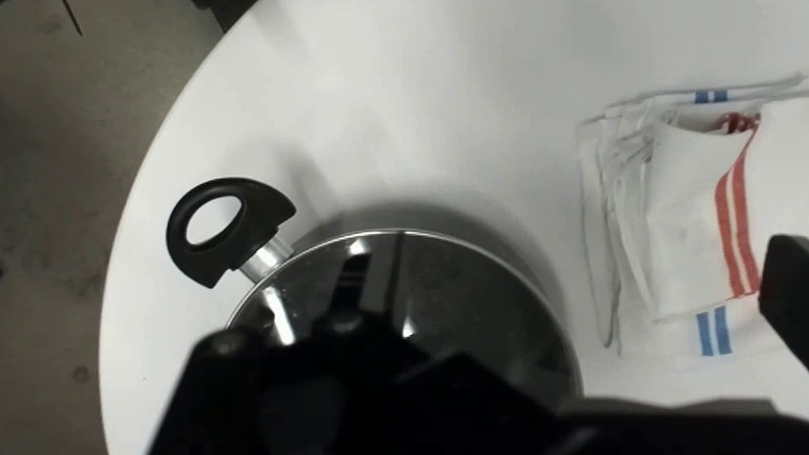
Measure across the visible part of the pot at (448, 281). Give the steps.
Actual size ≈ 26.3 cm
Edge pixels: (167, 232), (557, 322)
Apparent size = √((557 − 167)² + (322 − 232)²) = 400 px
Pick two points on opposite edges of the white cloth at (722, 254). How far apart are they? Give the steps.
Actual size ≈ 21.7 cm
Edge pixels: (701, 90), (736, 354)
Apparent size = √((736 − 701)² + (354 − 90)²) = 266 px
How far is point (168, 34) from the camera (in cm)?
122.2
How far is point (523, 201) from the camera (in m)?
0.525
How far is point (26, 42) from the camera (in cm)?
122.8
